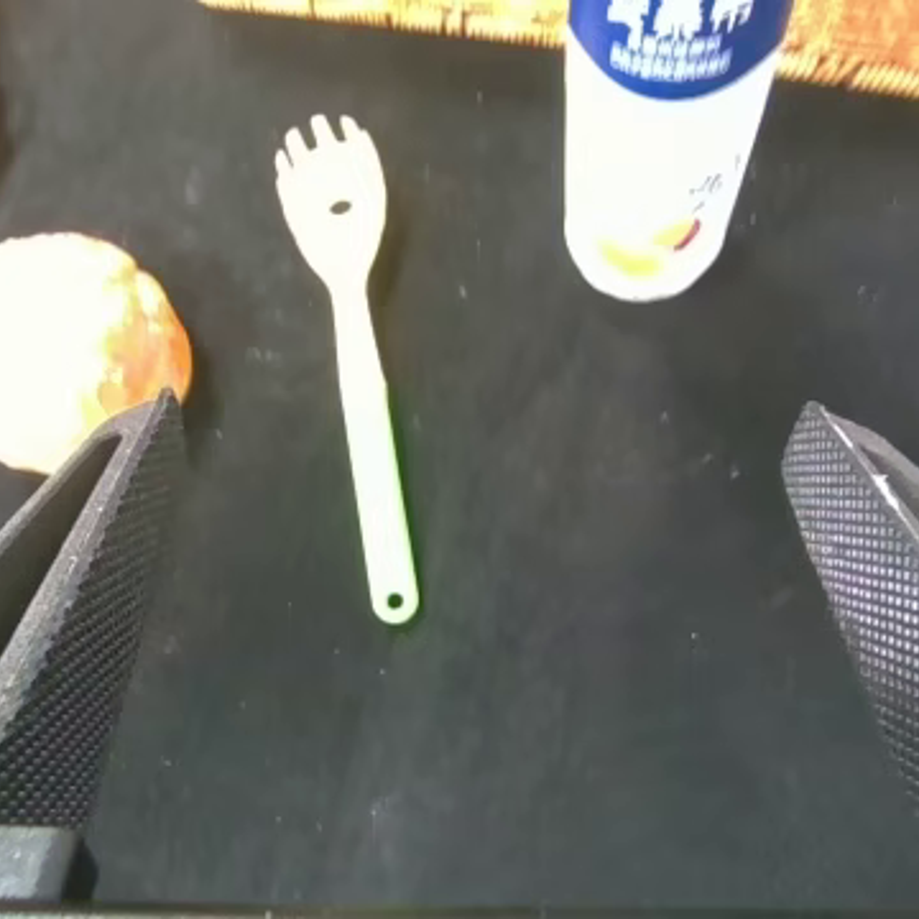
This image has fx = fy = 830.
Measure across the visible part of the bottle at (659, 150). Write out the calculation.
Actual size: about 4.6 cm
Edge pixels: (565, 150), (749, 150)
Size in pixels = 749 - 565 = 184 px
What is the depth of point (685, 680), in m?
0.238
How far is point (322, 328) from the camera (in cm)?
29.2
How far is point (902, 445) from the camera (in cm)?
24.6
